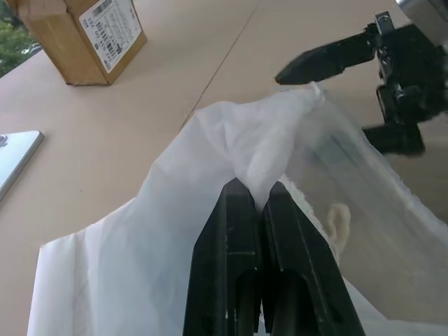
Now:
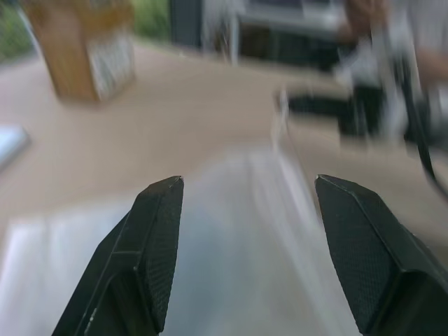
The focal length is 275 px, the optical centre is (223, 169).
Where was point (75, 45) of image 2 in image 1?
[60, 12]
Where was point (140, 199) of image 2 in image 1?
on the gripper
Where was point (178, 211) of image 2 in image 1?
on the gripper
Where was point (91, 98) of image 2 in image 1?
[99, 74]
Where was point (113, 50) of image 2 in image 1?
[107, 6]
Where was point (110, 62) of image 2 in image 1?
[109, 24]
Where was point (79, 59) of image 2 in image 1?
[71, 29]
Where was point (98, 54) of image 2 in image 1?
[89, 16]
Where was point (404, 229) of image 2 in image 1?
on the gripper
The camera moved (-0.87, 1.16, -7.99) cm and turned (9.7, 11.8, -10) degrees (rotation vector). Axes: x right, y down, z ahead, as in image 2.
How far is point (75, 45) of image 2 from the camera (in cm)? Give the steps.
In image 1: (60, 12)
Lens distortion: small
Without the rotation = (60, 12) rotated by (-9.7, -11.8, 10) degrees = (22, 21)
Disparity in x = 22 − 75 = -53 px
Pixels from centre = 22 − 223 = -201 px
Depth = (focal length × move right − pixels from centre × move ahead) ÷ disparity = (275 × (-0.87) − (-201) × (-7.99)) ÷ (-53) = (-239.25 − 1605.99) ÷ (-53) = -1845.24 ÷ (-53) = 34.8 cm
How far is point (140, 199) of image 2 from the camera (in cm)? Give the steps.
In image 1: it moves with the camera, so can't triangulate
Depth by eye ≈ 7.8 cm
